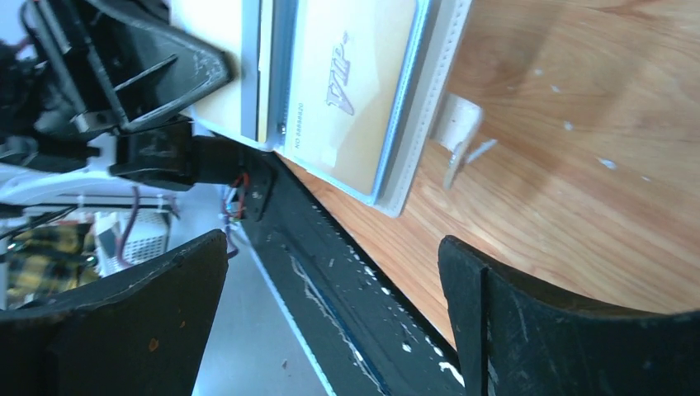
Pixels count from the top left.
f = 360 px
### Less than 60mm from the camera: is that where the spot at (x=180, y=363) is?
no

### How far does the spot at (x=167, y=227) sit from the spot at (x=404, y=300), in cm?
73.3cm

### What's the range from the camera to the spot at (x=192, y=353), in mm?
114mm

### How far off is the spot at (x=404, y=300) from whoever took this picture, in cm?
26.0cm

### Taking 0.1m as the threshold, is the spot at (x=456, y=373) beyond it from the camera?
yes

